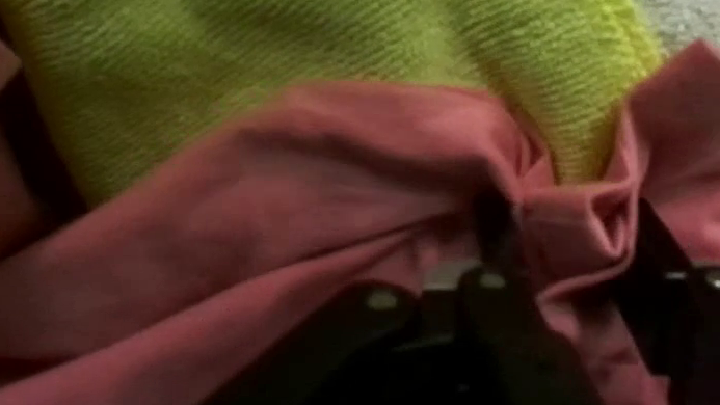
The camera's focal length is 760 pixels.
Q: does the camera sit more than 0.07 meters from pixel (692, 398)
A) Yes
B) No
A: A
Q: depth of pixel (606, 378)
A) 0.141 meters
B) 0.073 meters
C) 0.038 meters
A: A
Q: Along the viewing direction, how far away is pixel (494, 171)?
A) 0.136 meters
B) 0.074 meters
A: A
Q: Pixel (692, 398) and pixel (426, 96): distance?
A) 0.069 meters
B) 0.112 meters
A: A
Q: Give me the depth of pixel (484, 173).
A) 0.137 meters
B) 0.084 meters
A: A
Q: Q: distance between pixel (459, 263) and pixel (484, 173) in m?
A: 0.018 meters
